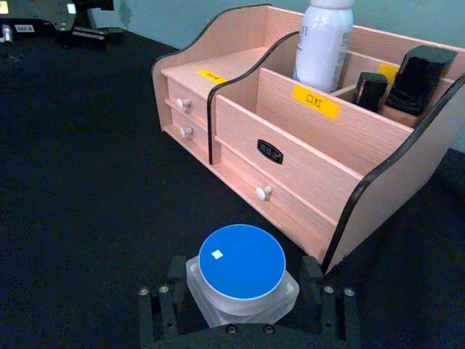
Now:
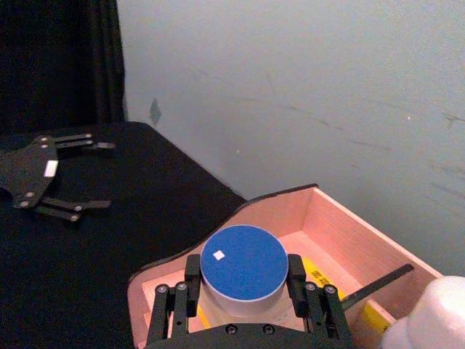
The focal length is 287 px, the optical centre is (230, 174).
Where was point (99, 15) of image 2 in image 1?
out of view
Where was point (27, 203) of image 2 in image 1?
[64, 28]
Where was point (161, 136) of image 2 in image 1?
[136, 34]
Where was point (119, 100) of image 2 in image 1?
[85, 10]
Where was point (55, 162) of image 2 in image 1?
[73, 5]
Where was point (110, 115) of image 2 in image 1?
hidden
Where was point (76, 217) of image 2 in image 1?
[102, 37]
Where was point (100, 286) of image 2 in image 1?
[124, 112]
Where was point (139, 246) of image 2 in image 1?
[144, 93]
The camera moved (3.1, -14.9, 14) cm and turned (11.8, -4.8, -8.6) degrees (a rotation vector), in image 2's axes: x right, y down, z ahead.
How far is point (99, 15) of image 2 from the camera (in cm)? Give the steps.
Same point in image 1: out of view, so can't triangulate
Depth ≈ 75.0 cm
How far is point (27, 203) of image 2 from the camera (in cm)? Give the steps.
Same point in image 1: (64, 28)
Lens distortion: small
Without the rotation = (64, 28) rotated by (-11.8, 4.8, 8.6) degrees = (123, 82)
Disparity in y = 82 − 203 = -121 px
Pixels from centre = 82 − 174 = -92 px
Depth = (focal length × move down − pixels from centre × move ahead) ÷ disparity = (287 × (-14.9) − (-92) × 14) ÷ (-121) = (-4276.3 − (-1288)) ÷ (-121) = -2988.3 ÷ (-121) = 24.7 cm
